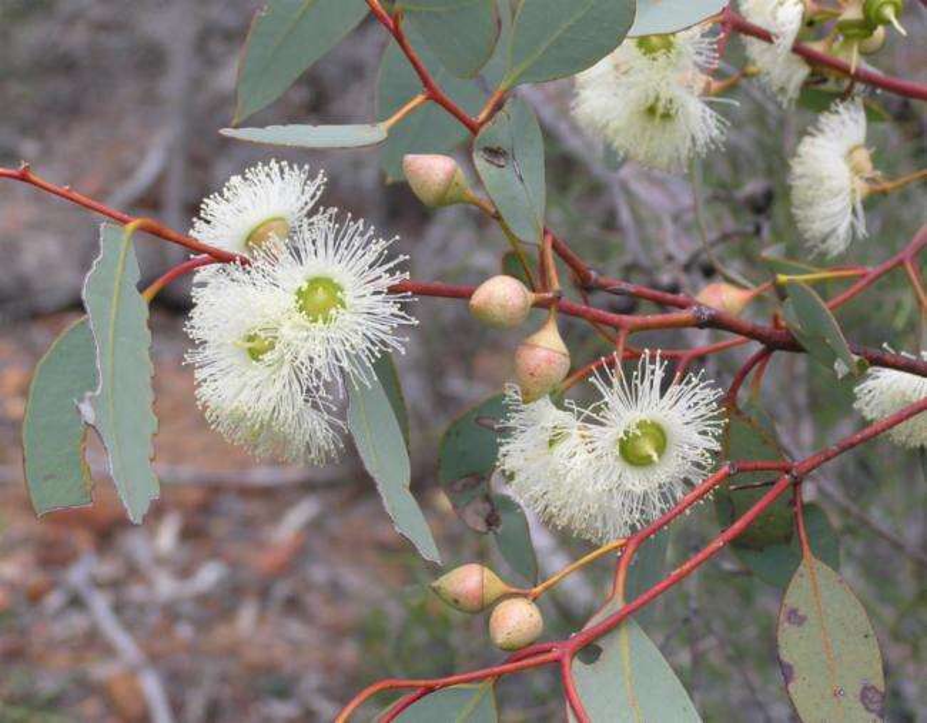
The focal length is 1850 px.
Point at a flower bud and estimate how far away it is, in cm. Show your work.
Location: (541, 361)
Endpoints: (528, 402), (552, 314)
Apparent size = √((552 - 528)² + (402 - 314)²) = 91 px
True size ≈ 1.5 cm
Distance from the camera = focal length × true size / apparent size = 1850 × 1.5 / 91 = 30.5 cm
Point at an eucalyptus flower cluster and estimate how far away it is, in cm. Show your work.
Location: (287, 313)
Endpoints: (284, 458), (293, 167)
Apparent size = √((293 - 284)² + (458 - 167)²) = 291 px
True size ≈ 5.1 cm
Distance from the camera = focal length × true size / apparent size = 1850 × 5.1 / 291 = 32.4 cm
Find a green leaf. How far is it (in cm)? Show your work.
Location: (121, 370)
Endpoints: (110, 224), (136, 521)
Apparent size = √((136 - 110)² + (521 - 224)²) = 298 px
True size ≈ 4.8 cm
Distance from the camera = focal length × true size / apparent size = 1850 × 4.8 / 298 = 29.8 cm
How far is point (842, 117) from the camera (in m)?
0.38
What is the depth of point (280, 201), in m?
0.33
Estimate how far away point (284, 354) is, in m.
0.32
